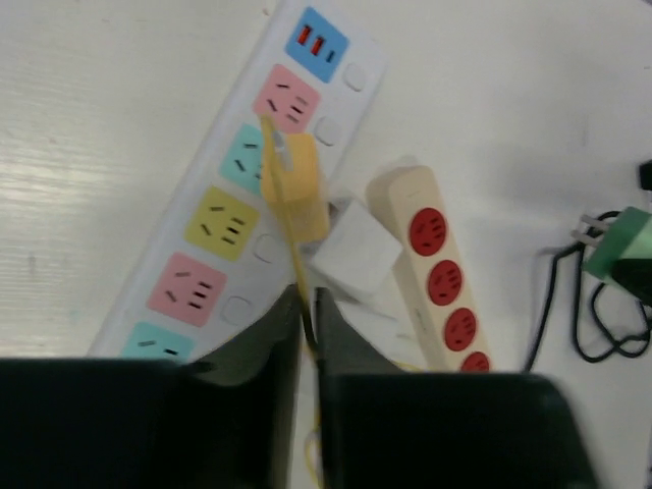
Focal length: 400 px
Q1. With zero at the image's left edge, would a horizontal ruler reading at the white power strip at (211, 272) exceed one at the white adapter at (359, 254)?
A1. no

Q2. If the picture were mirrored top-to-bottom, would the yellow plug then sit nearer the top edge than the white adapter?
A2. no

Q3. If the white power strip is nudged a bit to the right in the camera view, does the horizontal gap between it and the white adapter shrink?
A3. yes

